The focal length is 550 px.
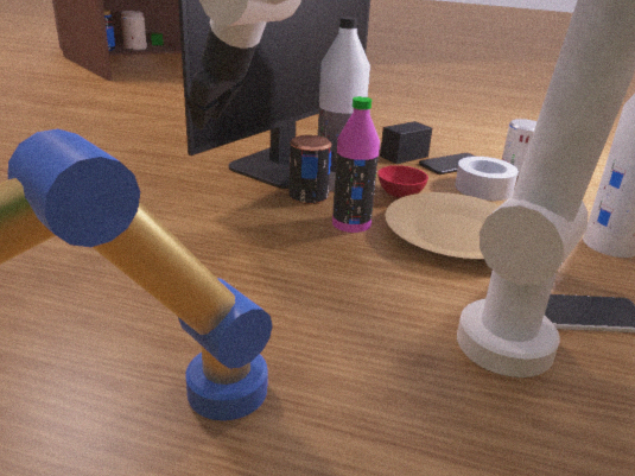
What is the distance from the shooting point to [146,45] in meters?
2.153

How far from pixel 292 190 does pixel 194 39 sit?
304 mm

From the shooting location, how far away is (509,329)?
0.628 metres

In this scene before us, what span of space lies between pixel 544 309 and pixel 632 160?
35.8 centimetres

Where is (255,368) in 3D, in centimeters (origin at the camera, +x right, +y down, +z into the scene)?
(-6.3, 13.5, 57.6)

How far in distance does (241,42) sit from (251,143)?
23.21 inches

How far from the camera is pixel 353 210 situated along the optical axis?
90.5cm

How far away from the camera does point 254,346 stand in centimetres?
53.8

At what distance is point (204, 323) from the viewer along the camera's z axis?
0.501 m

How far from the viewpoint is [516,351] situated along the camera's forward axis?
61.8cm

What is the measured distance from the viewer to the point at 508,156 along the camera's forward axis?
117.6 cm

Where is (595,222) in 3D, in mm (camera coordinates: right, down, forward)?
(458, -25, 902)

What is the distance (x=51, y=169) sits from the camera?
0.351 meters

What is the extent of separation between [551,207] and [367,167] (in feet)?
1.204

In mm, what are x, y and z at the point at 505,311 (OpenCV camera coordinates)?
(212, 83, 623)

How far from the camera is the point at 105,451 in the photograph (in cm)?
52.1
